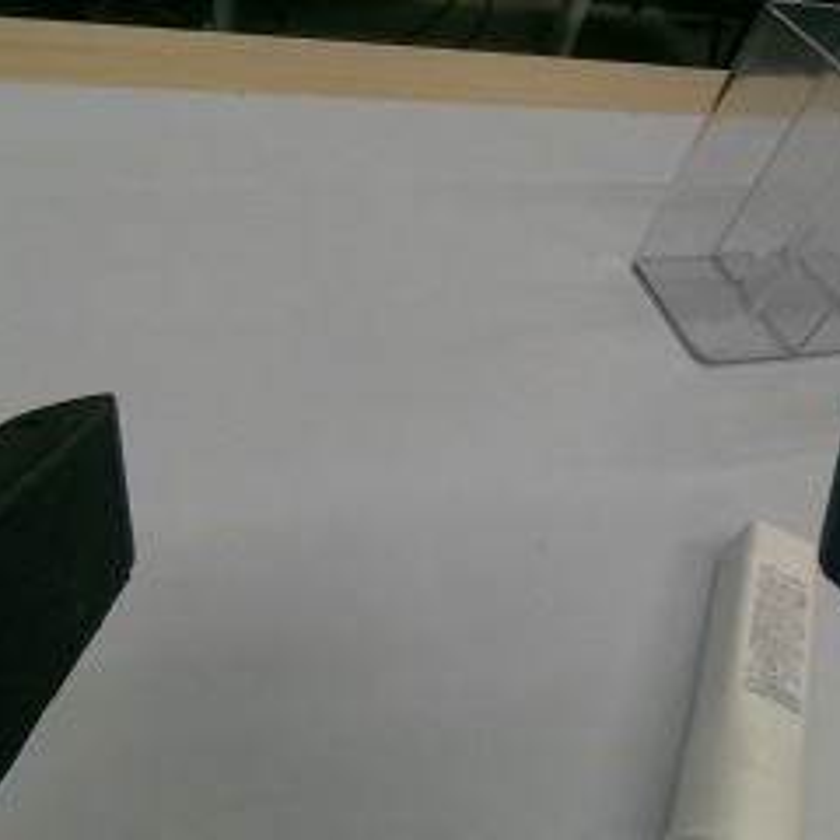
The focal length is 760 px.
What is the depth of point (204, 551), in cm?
18.6
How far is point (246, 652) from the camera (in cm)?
17.3
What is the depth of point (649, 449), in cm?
24.2
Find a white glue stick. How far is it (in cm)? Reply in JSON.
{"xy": [740, 796], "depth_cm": 15.1}
